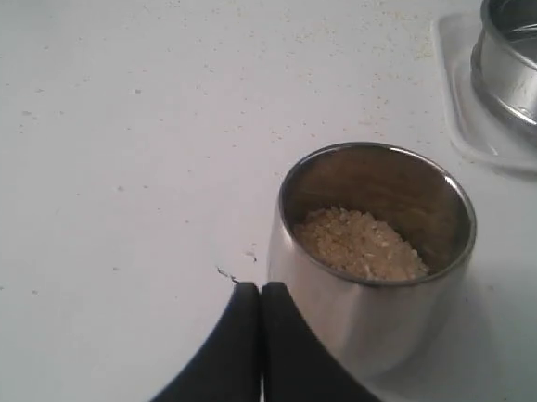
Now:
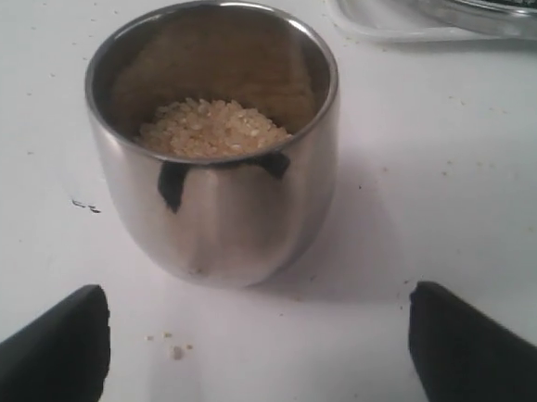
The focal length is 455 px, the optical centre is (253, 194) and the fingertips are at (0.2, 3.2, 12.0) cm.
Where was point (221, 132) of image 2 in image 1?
[357, 240]
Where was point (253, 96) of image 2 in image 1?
[384, 210]
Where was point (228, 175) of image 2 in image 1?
[371, 292]
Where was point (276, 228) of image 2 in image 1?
[398, 340]
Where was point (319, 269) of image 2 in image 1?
[423, 373]
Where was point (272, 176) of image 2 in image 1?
[406, 300]
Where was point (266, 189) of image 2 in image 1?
[399, 309]
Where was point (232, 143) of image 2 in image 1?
[366, 251]
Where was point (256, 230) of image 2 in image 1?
[382, 337]
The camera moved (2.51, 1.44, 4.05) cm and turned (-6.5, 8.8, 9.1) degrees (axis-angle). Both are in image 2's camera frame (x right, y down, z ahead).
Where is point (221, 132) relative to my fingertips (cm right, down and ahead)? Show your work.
In image 1: (357, 240)
Lens distortion: small
With the camera's turn undone = (357, 240) rotated by (6.5, -8.8, -9.1) degrees = (287, 177)
Disparity in x = 287 - 221 = 66 px
Pixels from centre = 287 - 253 = 34 px
Depth = (focal length × move right - pixels from centre × move ahead) / disparity = (455 × 2.51 - 34 × 4.05) / 66 = (1142.05 - 137.7) / 66 = 1004.35 / 66 = 15.2 cm
Right of the camera = (x - centre x) × depth / focal length = (221 - 253) × 15.2 / 455 = -1.1 cm
Down from the camera = (y - centre y) × depth / focal length = (132 - 194) × 15.2 / 455 = -2.1 cm
From the fingertips = (right, down, depth) - fingertips = (-1.1, -2.1, 15.2) - (0.2, 3.2, 12.0) = (-1.3, -5.3, 3.2) cm
If I closed now, would that point be between the fingertips? no
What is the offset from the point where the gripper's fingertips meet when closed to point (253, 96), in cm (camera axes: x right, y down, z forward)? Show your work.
In image 1: (384, 210)
Lens distortion: small
With the camera's turn undone = (384, 210) rotated by (6.5, -8.8, -9.1) degrees = (308, 144)
Disparity in x = 308 - 253 = 55 px
Pixels from centre = 308 - 253 = 55 px
Depth = (focal length × move right - pixels from centre × move ahead) / disparity = (455 × 2.51 - 55 × 4.05) / 55 = (1142.05 - 222.75) / 55 = 919.3 / 55 = 16.7 cm
Right of the camera = (x - centre x) × depth / focal length = (253 - 253) × 16.7 / 455 = 0.0 cm
Down from the camera = (y - centre y) × depth / focal length = (96 - 194) × 16.7 / 455 = -3.6 cm
From the fingertips = (right, down, depth) - fingertips = (0.0, -3.6, 16.7) - (0.2, 3.2, 12.0) = (-0.2, -6.8, 4.7) cm
If I closed now, would that point be between the fingertips? no
